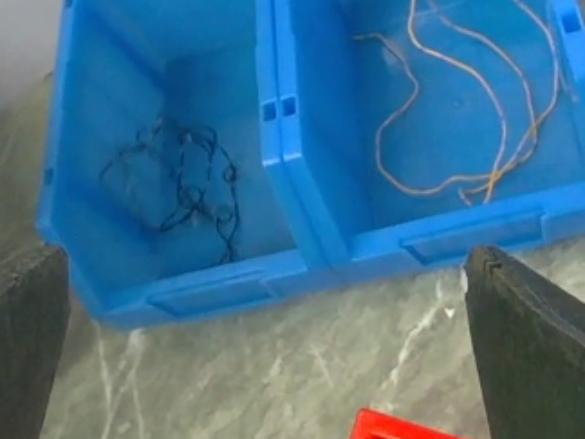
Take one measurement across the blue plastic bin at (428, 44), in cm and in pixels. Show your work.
Physical size ≈ 15.0 cm
Opposite edges: (278, 85), (577, 5)
Size in pixels = √((577 − 278)² + (85 − 5)²) = 310 px
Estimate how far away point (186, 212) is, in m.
0.539
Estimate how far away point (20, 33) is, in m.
0.649
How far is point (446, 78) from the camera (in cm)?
50.2
